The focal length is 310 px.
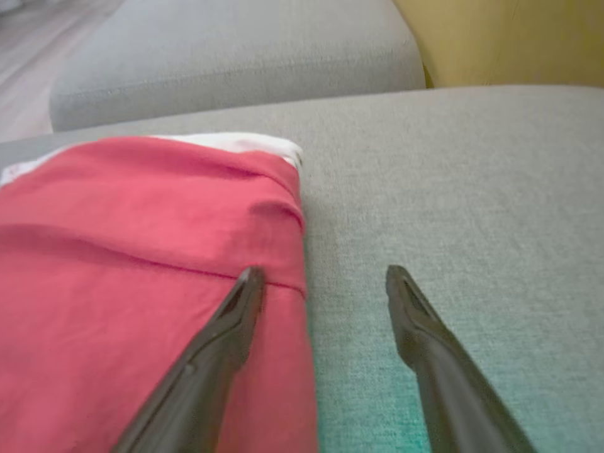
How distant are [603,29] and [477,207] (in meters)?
0.34

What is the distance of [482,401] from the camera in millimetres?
56

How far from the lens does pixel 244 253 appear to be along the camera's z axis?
4.32 inches

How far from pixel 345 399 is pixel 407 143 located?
0.537ft

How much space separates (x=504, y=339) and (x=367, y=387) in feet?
0.19

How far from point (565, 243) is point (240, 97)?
0.40m

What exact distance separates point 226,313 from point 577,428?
4.89 inches

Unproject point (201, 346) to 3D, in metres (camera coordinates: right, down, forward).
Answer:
(-0.025, 0.029, 0.075)

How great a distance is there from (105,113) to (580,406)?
0.56m

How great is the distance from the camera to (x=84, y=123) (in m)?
0.46

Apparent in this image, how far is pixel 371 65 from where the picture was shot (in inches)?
16.50

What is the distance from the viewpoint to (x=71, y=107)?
453 mm

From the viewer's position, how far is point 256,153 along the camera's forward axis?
137mm

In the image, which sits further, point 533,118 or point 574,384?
point 533,118

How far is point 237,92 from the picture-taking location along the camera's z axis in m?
0.43

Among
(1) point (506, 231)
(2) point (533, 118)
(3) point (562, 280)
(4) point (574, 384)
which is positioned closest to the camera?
(4) point (574, 384)

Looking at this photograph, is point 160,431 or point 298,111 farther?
point 298,111

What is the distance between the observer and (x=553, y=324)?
0.12m

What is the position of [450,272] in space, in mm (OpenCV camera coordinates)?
(68, 21, 136)

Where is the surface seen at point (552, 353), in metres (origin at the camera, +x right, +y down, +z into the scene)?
(0.097, 0.049, 0.109)

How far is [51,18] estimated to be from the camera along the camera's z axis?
2188 mm

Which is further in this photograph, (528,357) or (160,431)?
(528,357)

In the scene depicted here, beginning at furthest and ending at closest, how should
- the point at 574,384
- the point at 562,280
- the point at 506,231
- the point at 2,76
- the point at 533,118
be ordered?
the point at 2,76
the point at 533,118
the point at 506,231
the point at 562,280
the point at 574,384
